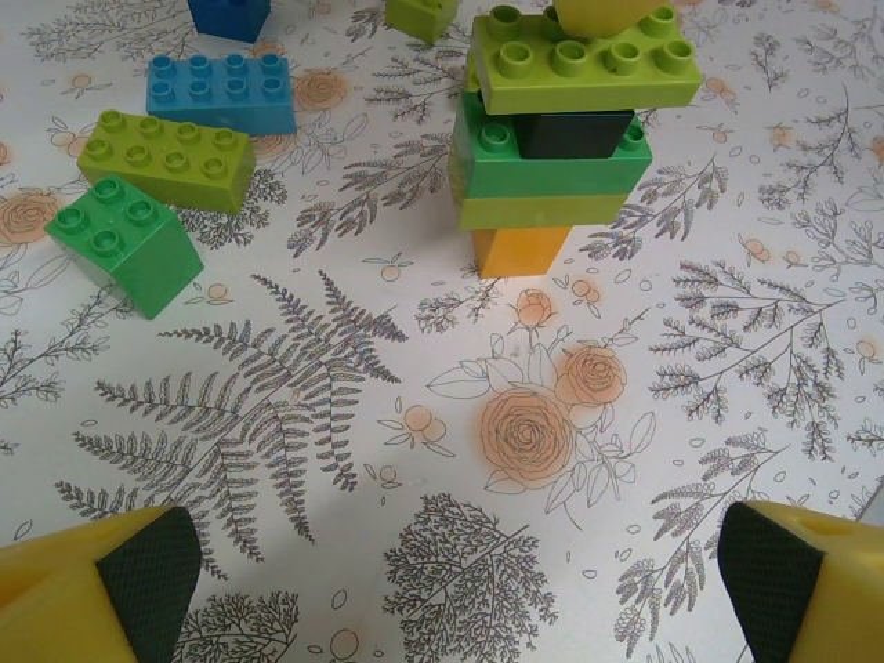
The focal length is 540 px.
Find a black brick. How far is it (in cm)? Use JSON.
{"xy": [572, 134], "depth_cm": 16.6}
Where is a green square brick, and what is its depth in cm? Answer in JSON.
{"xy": [125, 242], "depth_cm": 18.8}
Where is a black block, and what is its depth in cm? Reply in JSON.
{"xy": [551, 152], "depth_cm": 17.3}
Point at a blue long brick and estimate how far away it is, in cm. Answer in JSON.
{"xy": [221, 90], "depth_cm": 24.6}
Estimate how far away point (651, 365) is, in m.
0.24
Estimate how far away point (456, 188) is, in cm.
19.8
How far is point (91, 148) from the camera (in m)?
0.23
